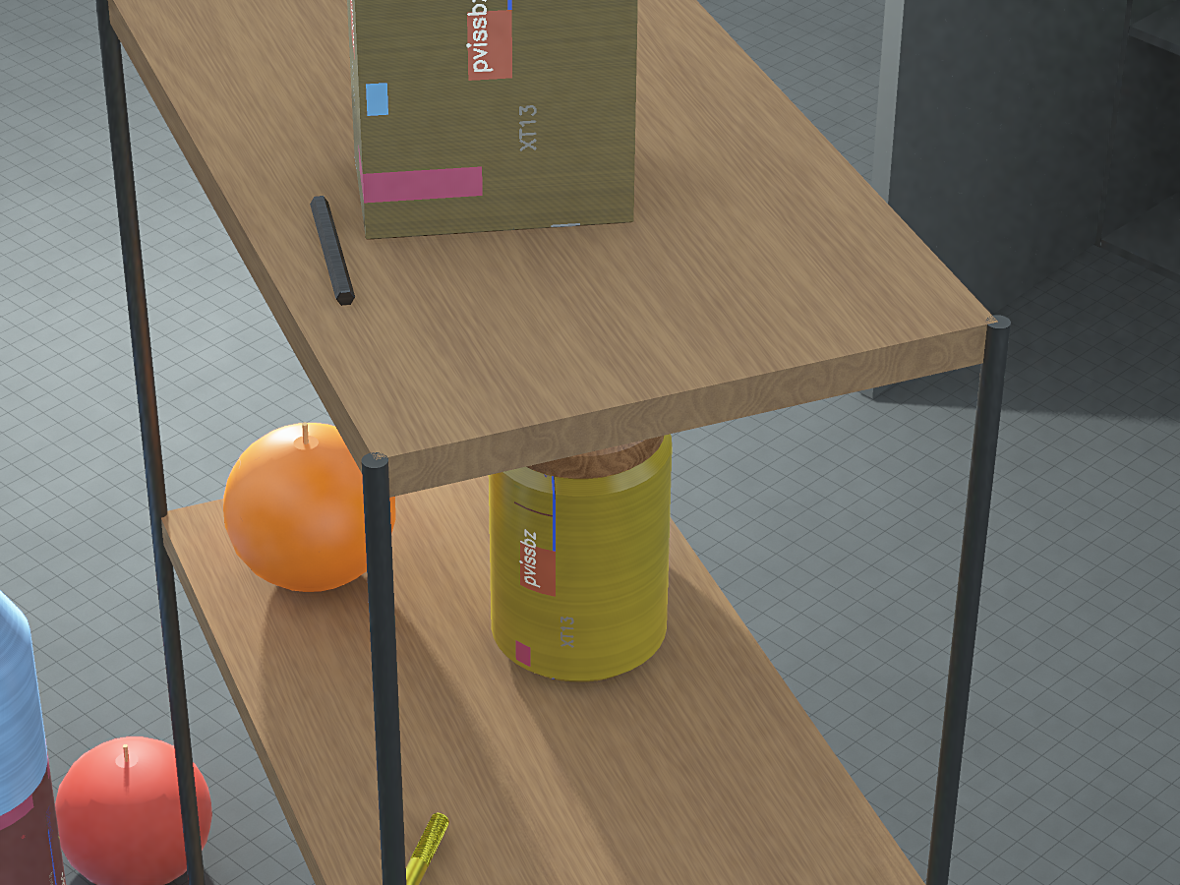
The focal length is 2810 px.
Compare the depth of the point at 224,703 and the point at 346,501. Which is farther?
The point at 224,703
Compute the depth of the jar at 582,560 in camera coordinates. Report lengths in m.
1.18 m
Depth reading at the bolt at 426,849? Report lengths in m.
1.12 m
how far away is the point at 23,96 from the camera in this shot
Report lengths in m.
2.25 m
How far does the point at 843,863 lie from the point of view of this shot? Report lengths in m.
1.13 m
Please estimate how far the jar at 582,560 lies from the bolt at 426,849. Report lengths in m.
0.14 m
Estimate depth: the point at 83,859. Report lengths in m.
1.49 m
